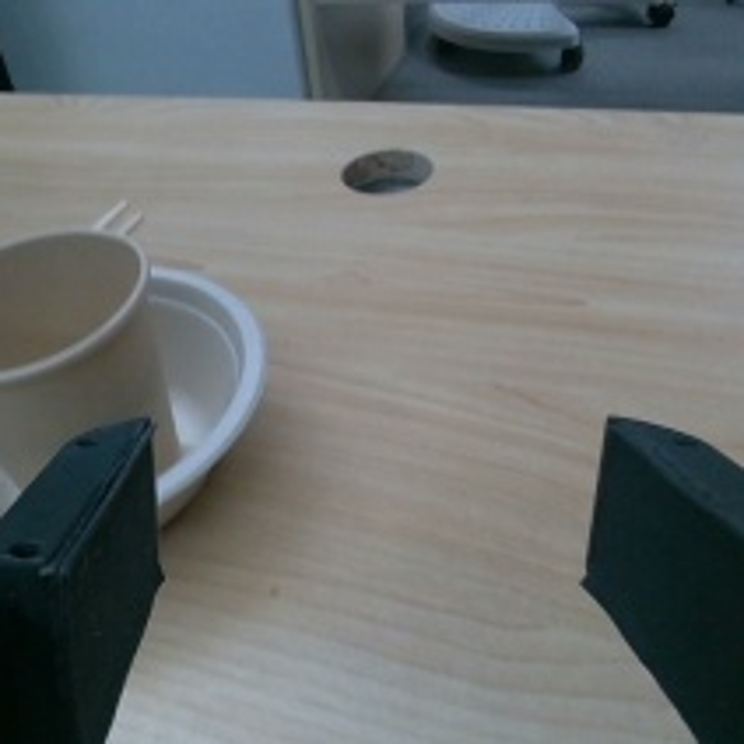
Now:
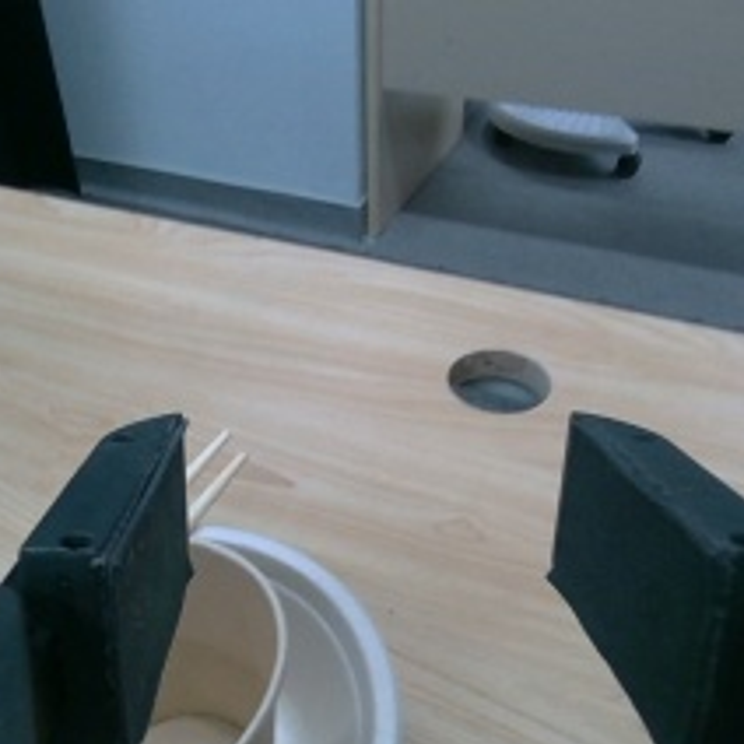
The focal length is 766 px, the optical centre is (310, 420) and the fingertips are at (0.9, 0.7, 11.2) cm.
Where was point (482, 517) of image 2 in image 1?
[367, 267]
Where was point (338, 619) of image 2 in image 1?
[226, 316]
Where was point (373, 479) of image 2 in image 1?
[273, 255]
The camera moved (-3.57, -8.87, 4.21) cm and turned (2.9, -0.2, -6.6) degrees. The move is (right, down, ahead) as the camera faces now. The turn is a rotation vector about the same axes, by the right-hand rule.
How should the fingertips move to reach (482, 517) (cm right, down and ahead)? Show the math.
In image 1: (367, 267)
Lens distortion: small
With the camera's turn undone = (367, 267) rotated by (-2.9, 0.2, 6.6) degrees = (384, 314)
Disparity in y = 314 − 517 = -203 px
Pixels from centre = 314 − 420 = -106 px
Depth = (focal length × move down − pixels from centre × move ahead) / disparity = (766 × (-8.87) − (-106) × 4.21) / (-203) = (-6794.42 − (-446.26)) / (-203) = -6348.16 / (-203) = 31.3 cm
Right of the camera = (x − centre x) × depth / focal length = (482 − 310) × 31.3 / 766 = 7.0 cm
Down from the camera = (y − centre y) × depth / focal length = (517 − 420) × 31.3 / 766 = 4.0 cm
From the fingertips = (right, down, depth) − fingertips = (7.0, 4.0, 31.3) − (0.9, 0.7, 11.2) = (6.1, 3.3, 20.1) cm
Would closing now pinch that exact spot? no
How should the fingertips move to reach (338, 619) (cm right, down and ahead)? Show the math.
In image 1: (226, 316)
Lens distortion: small
With the camera's turn undone = (226, 316) rotated by (-2.9, 0.2, 6.6) degrees = (239, 346)
Disparity in y = 346 − 619 = -273 px
Pixels from centre = 346 − 420 = -74 px
Depth = (focal length × move down − pixels from centre × move ahead) / disparity = (766 × (-8.87) − (-74) × 4.21) / (-273) = (-6794.42 − (-311.54)) / (-273) = -6482.88 / (-273) = 23.7 cm
Right of the camera = (x − centre x) × depth / focal length = (338 − 310) × 23.7 / 766 = 0.9 cm
Down from the camera = (y − centre y) × depth / focal length = (619 − 420) × 23.7 / 766 = 6.2 cm
From the fingertips = (right, down, depth) − fingertips = (0.9, 6.2, 23.7) − (0.9, 0.7, 11.2) = (0.0, 5.5, 12.5) cm
Would closing now pinch that exact spot? no
